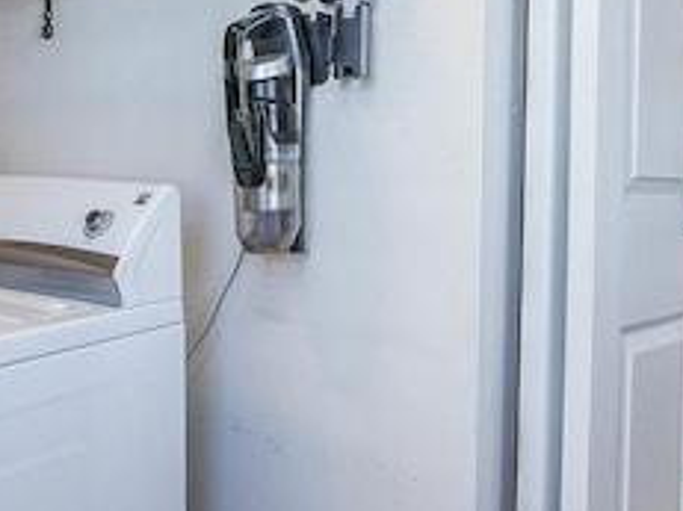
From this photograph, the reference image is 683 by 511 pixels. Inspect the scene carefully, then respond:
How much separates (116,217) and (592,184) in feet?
2.30

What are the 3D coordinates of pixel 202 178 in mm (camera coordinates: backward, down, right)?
(-1698, -150, -274)

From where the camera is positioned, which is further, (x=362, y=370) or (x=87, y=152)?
(x=87, y=152)

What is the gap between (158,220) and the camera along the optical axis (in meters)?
1.36

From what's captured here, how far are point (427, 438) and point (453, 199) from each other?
1.25ft

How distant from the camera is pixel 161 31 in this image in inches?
67.9

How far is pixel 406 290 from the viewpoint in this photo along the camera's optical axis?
1489 mm

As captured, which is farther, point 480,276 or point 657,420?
point 657,420

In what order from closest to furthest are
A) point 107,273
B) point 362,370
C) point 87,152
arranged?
1. point 107,273
2. point 362,370
3. point 87,152

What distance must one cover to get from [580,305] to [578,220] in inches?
5.0

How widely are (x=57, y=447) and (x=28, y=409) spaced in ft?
0.27

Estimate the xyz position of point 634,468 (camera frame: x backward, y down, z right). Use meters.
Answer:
(-1.61, 0.34, 0.45)

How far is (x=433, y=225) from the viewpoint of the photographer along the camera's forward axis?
1.46m

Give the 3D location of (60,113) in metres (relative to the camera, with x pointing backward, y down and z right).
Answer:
(-1.90, -0.32, -0.64)

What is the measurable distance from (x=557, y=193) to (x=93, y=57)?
3.22 feet

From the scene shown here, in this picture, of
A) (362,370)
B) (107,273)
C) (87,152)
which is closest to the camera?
(107,273)

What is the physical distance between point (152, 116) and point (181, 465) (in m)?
0.72

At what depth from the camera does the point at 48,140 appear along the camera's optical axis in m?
1.93

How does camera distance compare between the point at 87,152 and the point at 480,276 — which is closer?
the point at 480,276

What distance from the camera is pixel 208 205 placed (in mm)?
1699

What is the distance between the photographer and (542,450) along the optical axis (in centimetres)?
150

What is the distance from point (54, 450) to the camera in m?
1.16

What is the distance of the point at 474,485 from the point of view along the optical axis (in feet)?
4.76
